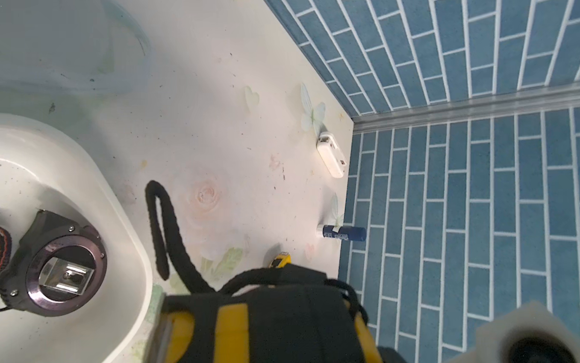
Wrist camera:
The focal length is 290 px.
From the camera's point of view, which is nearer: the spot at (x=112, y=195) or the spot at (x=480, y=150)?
The spot at (x=112, y=195)
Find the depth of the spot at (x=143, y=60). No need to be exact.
0.29 metres
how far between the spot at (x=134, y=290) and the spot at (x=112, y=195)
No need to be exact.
0.08 metres
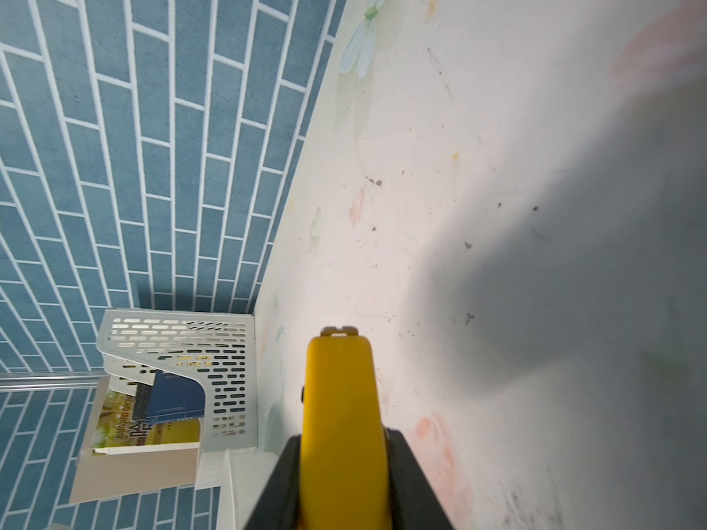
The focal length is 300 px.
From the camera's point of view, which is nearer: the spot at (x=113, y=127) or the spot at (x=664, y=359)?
The spot at (x=664, y=359)
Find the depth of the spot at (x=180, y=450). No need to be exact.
0.62 metres
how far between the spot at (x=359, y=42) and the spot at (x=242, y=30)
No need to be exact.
0.16 metres
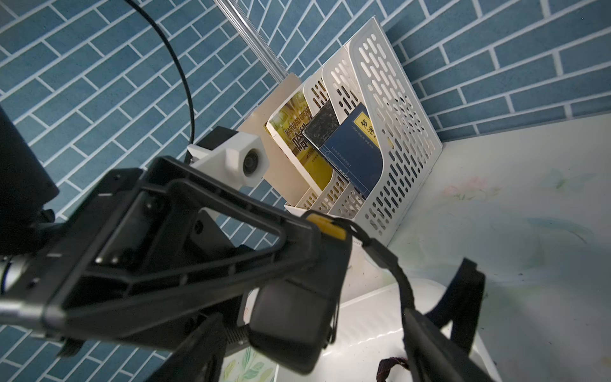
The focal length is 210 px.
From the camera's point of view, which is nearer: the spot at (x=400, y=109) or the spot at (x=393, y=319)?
The spot at (x=393, y=319)
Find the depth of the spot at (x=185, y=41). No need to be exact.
0.58 metres
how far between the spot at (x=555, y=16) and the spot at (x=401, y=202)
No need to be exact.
0.29 metres
